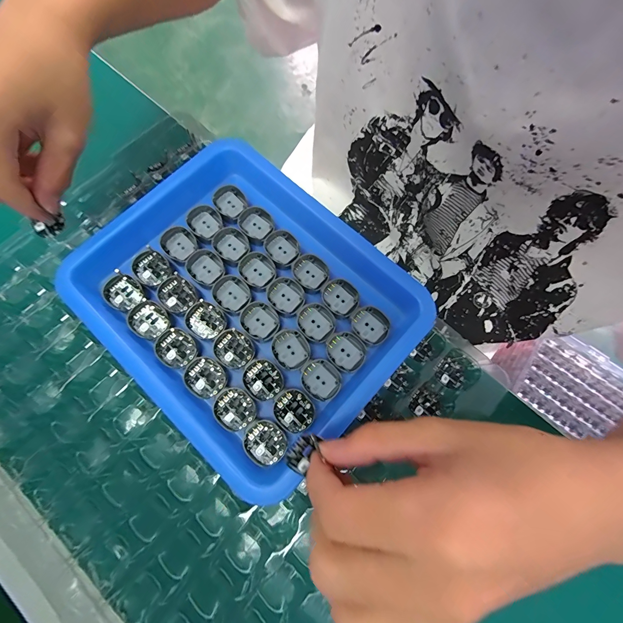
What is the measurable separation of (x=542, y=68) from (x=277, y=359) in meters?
0.231

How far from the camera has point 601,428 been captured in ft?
1.843

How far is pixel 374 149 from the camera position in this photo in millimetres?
298

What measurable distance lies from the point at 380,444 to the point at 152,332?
0.562 feet

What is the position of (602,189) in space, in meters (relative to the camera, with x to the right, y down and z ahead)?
(0.179, -0.075, 0.192)

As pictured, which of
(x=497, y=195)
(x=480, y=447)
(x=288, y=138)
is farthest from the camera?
(x=288, y=138)

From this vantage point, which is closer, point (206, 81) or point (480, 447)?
point (480, 447)

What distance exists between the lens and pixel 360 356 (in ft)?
0.722

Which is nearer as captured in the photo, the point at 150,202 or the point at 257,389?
the point at 257,389

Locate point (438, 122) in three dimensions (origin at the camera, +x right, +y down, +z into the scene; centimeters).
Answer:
(10.2, -15.1, 25.0)

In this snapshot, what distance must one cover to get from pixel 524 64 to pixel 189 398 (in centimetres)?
28.6

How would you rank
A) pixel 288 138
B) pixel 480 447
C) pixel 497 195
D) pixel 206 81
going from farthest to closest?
pixel 206 81 → pixel 288 138 → pixel 497 195 → pixel 480 447

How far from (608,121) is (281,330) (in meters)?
0.219

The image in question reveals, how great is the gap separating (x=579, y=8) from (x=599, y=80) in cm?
3.4

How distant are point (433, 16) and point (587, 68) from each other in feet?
0.329

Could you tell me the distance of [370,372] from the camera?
20.2cm

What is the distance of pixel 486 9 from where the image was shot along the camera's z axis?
0.563 ft

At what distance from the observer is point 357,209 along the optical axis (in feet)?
1.214

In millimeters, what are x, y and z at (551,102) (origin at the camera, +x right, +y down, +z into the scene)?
(136, -118, 177)

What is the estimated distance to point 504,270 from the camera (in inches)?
10.89

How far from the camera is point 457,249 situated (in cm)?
29.8

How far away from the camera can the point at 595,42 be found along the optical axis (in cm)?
14.9

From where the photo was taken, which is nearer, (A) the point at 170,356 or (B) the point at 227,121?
(A) the point at 170,356
